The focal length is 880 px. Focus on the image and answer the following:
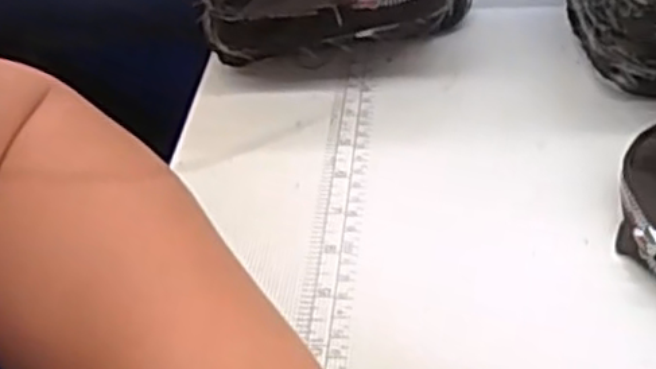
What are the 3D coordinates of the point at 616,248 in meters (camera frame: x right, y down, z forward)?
(0.122, 0.027, 0.374)

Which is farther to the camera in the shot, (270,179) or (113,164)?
(270,179)

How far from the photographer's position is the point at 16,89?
0.370 meters

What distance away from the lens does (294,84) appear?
1.622 ft

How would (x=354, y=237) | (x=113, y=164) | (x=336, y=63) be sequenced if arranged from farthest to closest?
(x=336, y=63), (x=354, y=237), (x=113, y=164)

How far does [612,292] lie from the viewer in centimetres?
35.9

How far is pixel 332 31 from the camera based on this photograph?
46.8 centimetres

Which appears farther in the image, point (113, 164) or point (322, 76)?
point (322, 76)

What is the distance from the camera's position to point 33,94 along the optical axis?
37.2cm

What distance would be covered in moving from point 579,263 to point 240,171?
0.168 m

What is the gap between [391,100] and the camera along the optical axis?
47.2 cm

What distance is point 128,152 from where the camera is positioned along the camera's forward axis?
36.6cm

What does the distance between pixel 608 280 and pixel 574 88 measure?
5.32 inches

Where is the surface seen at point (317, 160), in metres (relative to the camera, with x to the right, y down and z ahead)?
(-0.005, -0.012, 0.439)

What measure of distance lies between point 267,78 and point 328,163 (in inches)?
3.46

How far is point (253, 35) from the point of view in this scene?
47.4 centimetres

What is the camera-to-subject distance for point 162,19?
679 millimetres

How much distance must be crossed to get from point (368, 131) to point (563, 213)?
0.368ft

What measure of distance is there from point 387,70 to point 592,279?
0.184 meters

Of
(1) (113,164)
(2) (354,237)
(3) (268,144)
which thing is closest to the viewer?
(1) (113,164)

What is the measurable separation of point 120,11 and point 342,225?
14.25 inches

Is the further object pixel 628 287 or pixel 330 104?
pixel 330 104

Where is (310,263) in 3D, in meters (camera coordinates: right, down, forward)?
(-0.007, 0.034, 0.386)
